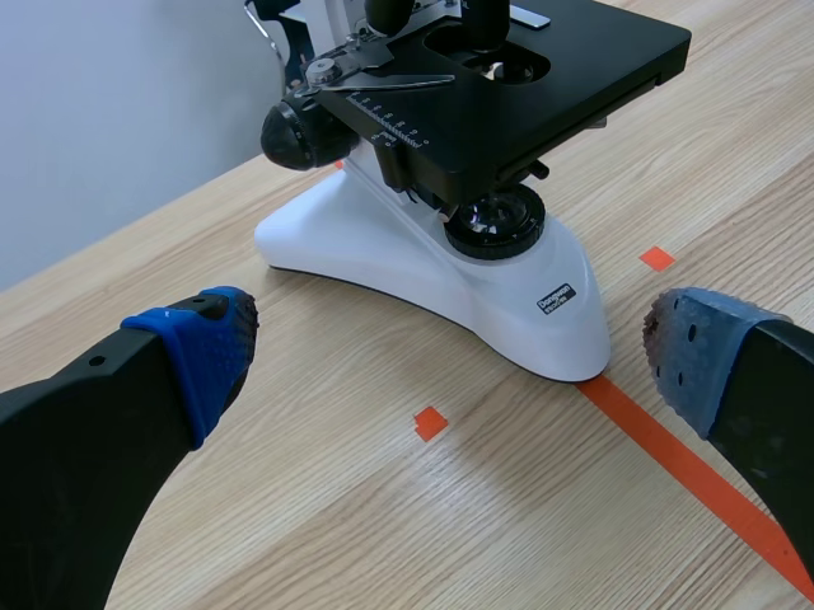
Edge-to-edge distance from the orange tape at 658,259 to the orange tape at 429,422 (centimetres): 19.6 cm
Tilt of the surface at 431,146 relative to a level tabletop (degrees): 3 deg
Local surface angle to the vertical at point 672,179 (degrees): 90 deg
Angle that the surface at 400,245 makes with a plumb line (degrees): 62 deg
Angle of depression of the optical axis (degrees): 50 deg
